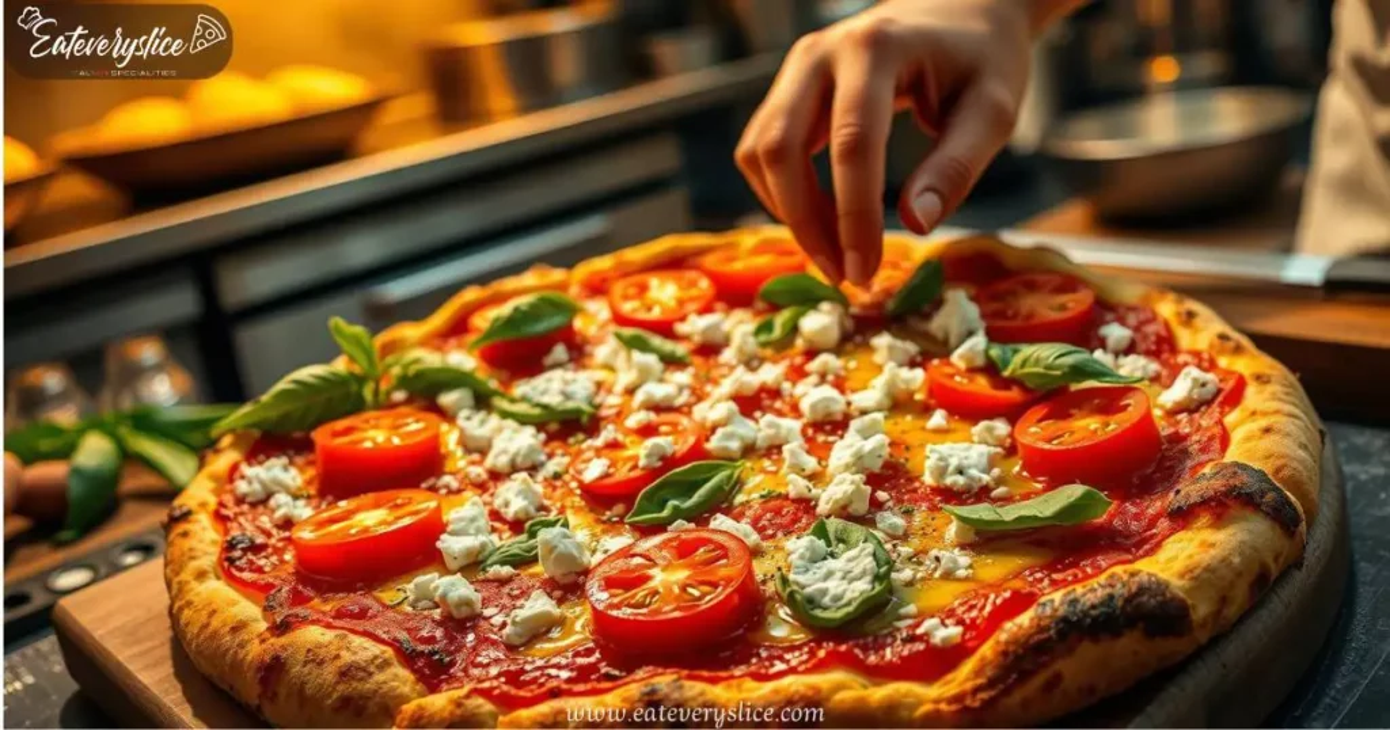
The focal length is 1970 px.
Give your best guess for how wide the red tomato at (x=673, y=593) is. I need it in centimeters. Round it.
5 cm
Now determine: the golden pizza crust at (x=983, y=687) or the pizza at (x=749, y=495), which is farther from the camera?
the pizza
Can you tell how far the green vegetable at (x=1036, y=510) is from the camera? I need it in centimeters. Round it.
59 cm
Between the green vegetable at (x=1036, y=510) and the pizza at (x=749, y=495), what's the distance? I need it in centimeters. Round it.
11 cm
